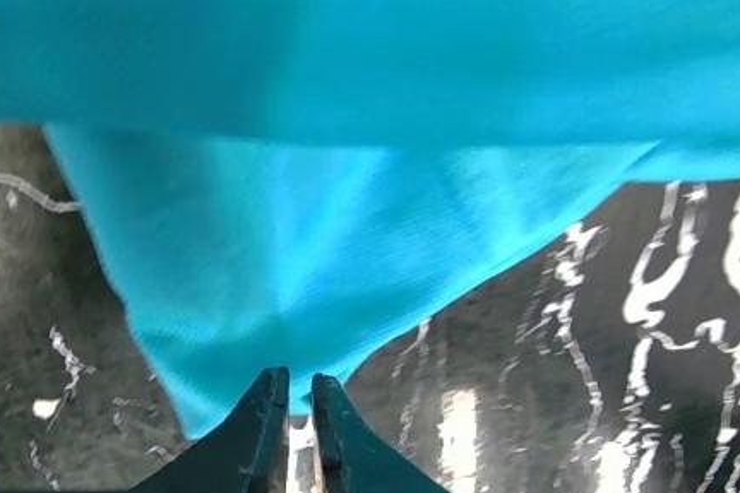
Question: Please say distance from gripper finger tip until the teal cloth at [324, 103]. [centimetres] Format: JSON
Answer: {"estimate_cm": 6.4}

